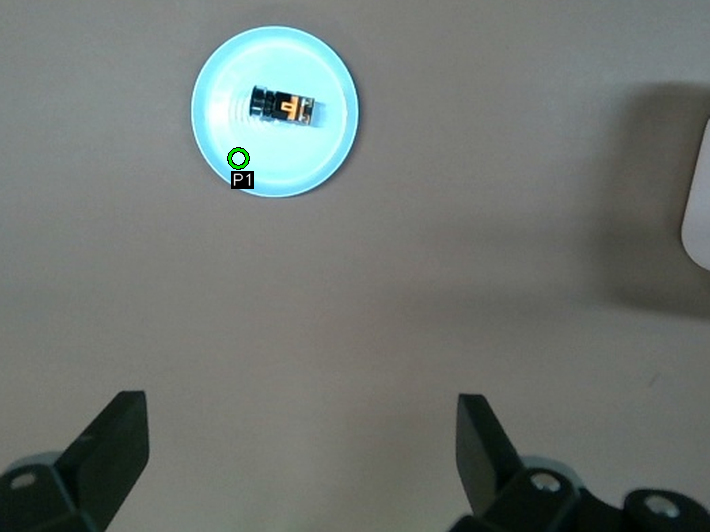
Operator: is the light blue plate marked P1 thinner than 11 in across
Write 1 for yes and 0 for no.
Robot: 1
